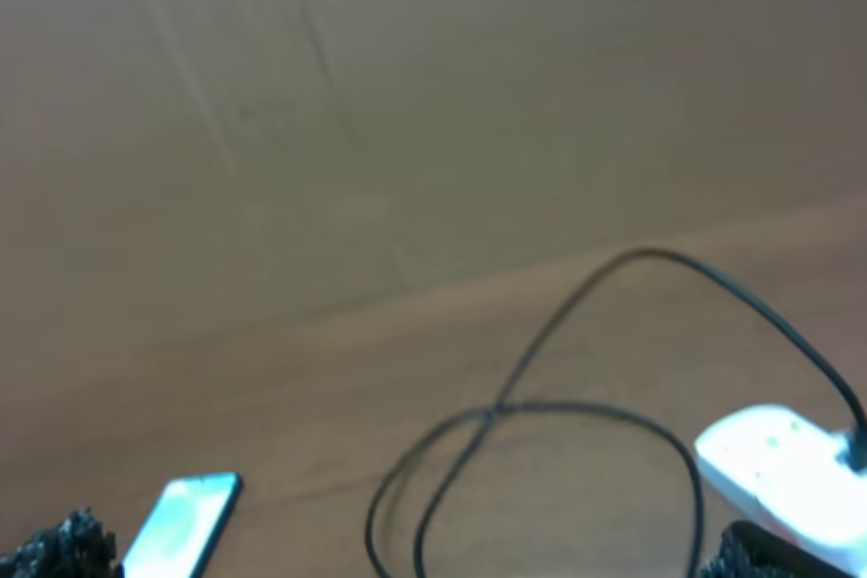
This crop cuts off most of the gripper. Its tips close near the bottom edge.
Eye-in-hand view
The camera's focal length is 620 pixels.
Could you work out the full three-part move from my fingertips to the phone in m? 0.190 m to the left / 0.274 m down / 0.262 m forward
